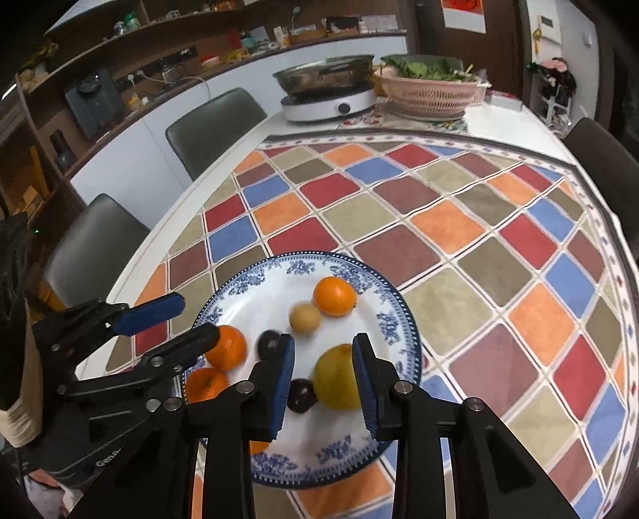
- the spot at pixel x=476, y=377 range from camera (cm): 15.5
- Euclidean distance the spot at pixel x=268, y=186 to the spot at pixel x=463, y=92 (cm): 42.6
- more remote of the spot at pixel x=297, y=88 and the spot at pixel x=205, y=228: spot at pixel x=297, y=88
